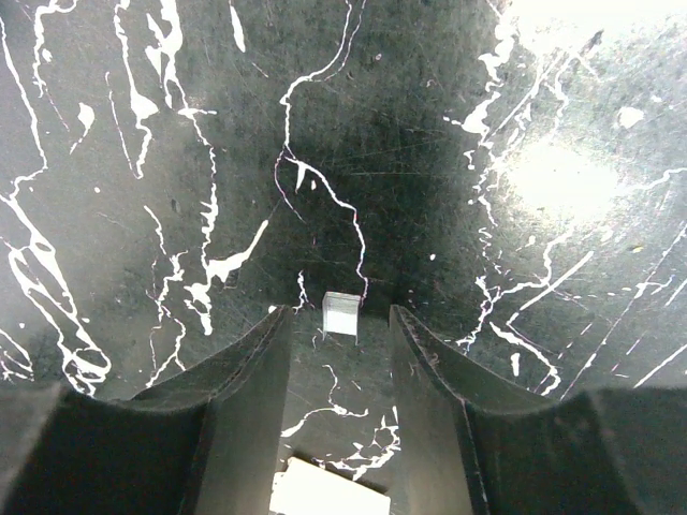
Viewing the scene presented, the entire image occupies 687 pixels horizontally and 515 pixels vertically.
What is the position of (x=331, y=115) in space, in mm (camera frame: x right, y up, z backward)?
(-4, 41, -118)

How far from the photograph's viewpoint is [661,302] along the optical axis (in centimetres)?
12.9

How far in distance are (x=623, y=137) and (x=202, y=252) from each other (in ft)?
0.44

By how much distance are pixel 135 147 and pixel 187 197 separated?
0.02 meters

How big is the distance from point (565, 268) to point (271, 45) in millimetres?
107

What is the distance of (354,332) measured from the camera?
6.28 inches

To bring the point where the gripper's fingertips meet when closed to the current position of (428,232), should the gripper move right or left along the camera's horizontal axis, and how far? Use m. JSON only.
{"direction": "right", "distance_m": 0.028}

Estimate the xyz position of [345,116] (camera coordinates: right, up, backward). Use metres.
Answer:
(0.000, 0.040, -0.117)

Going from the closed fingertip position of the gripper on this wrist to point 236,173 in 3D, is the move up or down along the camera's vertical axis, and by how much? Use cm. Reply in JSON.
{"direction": "up", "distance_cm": 4.8}

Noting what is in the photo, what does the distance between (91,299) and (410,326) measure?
13.8 centimetres

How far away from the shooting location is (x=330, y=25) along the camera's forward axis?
10.5cm

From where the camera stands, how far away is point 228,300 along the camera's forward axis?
0.16 m

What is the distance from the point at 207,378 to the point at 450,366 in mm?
51

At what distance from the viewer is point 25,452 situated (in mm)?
31

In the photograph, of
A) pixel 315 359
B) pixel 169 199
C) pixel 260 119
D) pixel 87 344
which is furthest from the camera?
pixel 87 344

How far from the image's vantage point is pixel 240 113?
0.400 ft

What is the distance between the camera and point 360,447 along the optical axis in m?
0.20

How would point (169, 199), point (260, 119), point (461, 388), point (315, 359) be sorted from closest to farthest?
point (461, 388) < point (260, 119) < point (169, 199) < point (315, 359)

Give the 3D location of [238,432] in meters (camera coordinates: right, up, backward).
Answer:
(-0.019, -0.031, -0.077)

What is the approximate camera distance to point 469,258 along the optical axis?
5.25 inches

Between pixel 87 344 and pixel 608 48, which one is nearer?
pixel 608 48

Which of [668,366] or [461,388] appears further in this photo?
[668,366]

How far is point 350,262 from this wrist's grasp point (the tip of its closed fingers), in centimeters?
2.1

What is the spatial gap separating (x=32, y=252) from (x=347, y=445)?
16.0cm

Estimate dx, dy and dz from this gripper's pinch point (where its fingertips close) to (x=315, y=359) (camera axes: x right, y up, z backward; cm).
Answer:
(-1.0, -2.0, -2.2)

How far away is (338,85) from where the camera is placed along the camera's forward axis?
0.11 m

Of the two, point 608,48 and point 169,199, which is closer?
point 608,48
